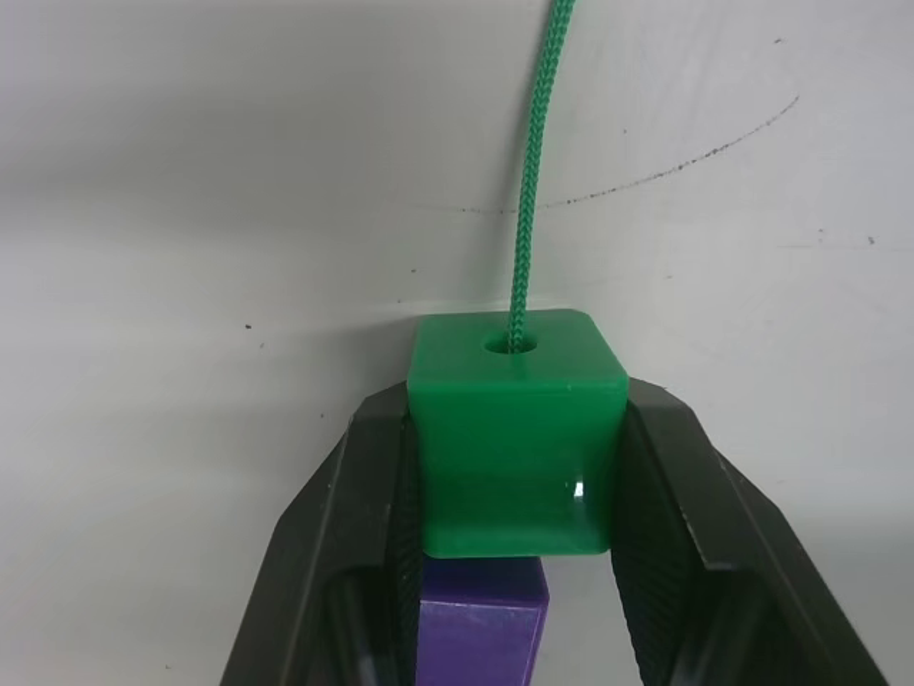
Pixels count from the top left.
The purple block near (483,606) is at a depth of 3 in.
The green block near (519,429) is approximately 1 in in width.
